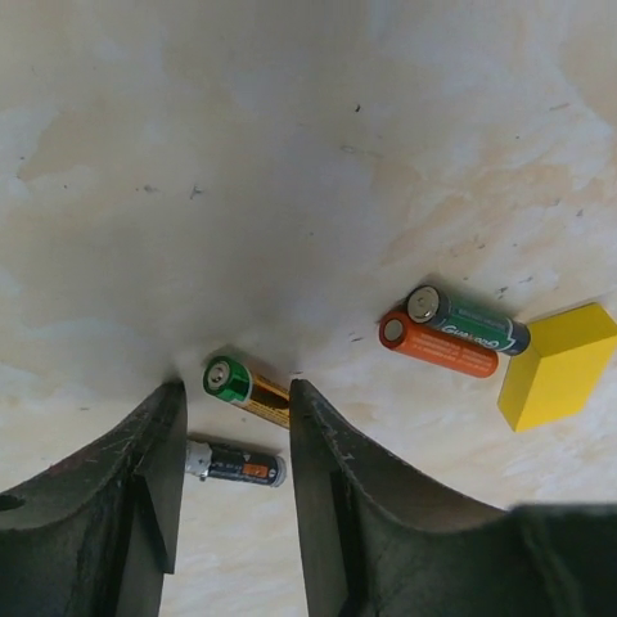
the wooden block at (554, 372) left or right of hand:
Right
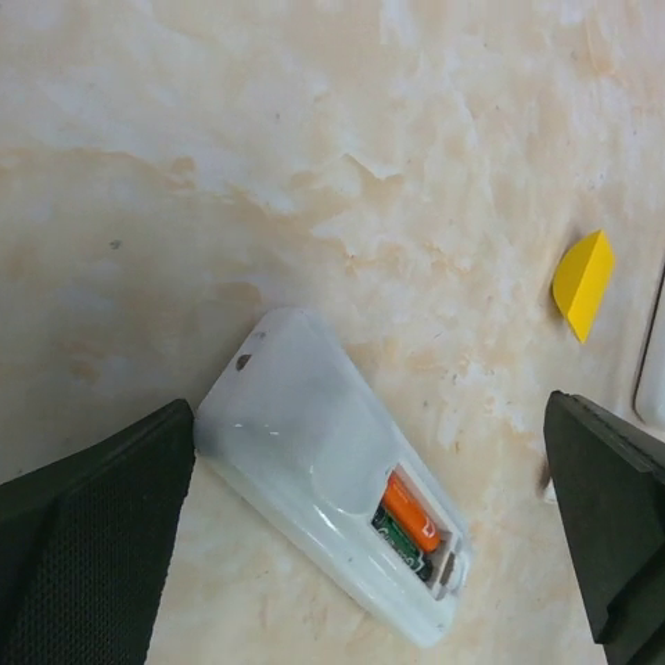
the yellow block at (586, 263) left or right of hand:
Right
